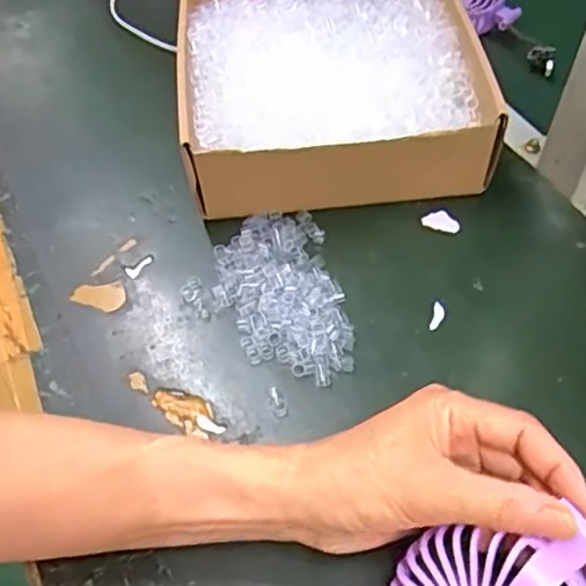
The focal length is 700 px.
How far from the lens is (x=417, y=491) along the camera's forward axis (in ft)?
0.963

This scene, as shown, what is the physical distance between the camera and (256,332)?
428 millimetres

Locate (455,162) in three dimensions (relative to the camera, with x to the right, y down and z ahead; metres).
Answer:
(0.109, -0.087, 0.460)

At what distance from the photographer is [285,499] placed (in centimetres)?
30.6

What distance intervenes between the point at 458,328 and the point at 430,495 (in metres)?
0.158

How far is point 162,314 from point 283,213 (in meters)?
0.110

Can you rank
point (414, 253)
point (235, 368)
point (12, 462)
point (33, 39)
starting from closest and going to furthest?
point (12, 462) → point (235, 368) → point (414, 253) → point (33, 39)

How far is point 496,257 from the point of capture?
1.508 ft

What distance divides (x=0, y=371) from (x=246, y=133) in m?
0.211

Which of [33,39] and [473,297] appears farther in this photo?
[33,39]

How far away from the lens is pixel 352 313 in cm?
43.6

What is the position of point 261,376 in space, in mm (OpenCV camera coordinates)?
(-19, 50, 414)

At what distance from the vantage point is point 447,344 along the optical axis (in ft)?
1.395

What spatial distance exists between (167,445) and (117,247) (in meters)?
0.192

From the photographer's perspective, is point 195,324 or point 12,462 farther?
point 195,324

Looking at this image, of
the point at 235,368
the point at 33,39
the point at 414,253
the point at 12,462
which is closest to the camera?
the point at 12,462

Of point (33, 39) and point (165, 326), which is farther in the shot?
point (33, 39)

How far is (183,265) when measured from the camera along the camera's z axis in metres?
0.462

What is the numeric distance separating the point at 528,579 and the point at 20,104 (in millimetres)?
511

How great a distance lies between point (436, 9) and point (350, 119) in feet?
0.475

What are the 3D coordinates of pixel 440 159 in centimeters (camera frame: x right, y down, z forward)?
(9.8, -8.9, 45.7)

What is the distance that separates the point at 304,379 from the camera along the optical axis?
0.413m

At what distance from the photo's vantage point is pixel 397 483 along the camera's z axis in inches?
11.65
